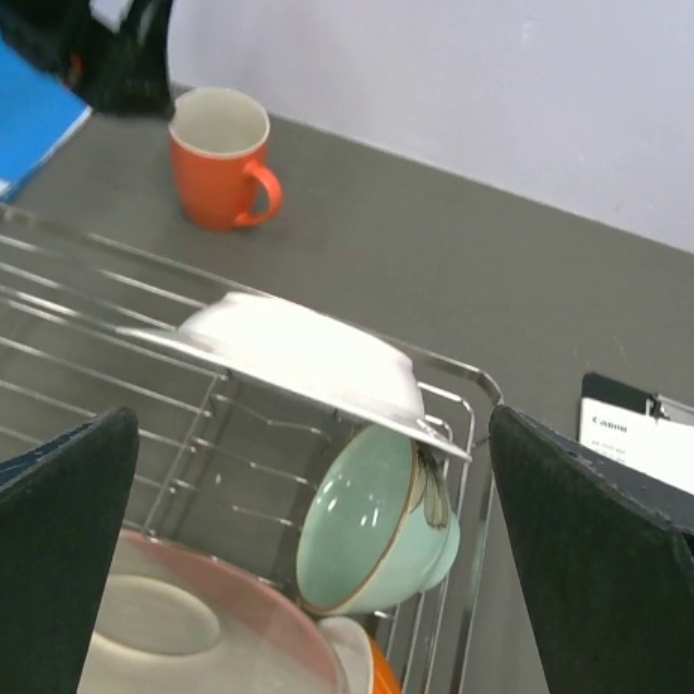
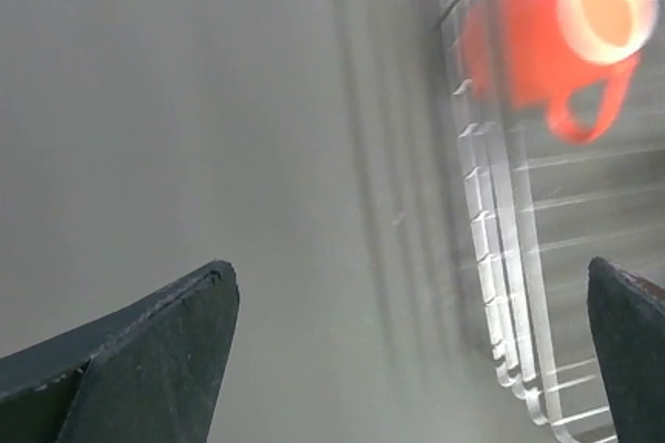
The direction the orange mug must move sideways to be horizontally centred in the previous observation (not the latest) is right.
